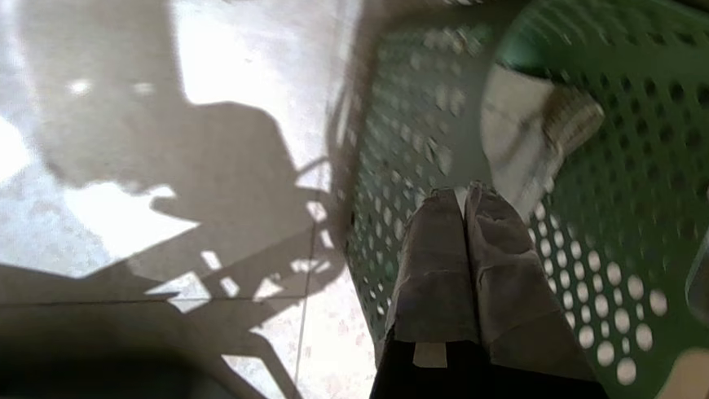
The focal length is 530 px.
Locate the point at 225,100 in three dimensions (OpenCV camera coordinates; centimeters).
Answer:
(-13.4, -10.4, 57.8)

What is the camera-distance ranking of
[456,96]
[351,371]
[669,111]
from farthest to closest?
[351,371]
[669,111]
[456,96]

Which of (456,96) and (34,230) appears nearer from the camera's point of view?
(456,96)

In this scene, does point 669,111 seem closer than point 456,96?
No

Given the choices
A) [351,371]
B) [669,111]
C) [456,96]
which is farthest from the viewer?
[351,371]

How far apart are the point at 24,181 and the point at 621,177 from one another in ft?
2.019

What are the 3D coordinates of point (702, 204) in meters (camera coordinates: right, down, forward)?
(0.333, 0.004, 0.462)

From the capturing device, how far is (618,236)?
21.59 inches

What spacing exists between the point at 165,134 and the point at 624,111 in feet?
1.617

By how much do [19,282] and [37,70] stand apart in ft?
0.722

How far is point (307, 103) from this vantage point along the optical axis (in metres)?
0.602

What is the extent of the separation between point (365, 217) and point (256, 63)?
0.653 feet

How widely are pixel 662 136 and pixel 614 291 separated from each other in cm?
17.5

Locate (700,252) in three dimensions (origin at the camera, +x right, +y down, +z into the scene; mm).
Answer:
(331, 51, 461)

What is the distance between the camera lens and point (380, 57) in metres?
0.567

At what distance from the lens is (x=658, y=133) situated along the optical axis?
50.7 cm

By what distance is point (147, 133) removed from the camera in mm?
569

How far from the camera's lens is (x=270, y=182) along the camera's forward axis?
0.620 meters

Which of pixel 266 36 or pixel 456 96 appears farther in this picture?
pixel 266 36

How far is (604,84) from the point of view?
0.569 metres

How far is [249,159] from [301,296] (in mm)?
191

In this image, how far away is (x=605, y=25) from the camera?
487mm

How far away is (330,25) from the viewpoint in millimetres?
581
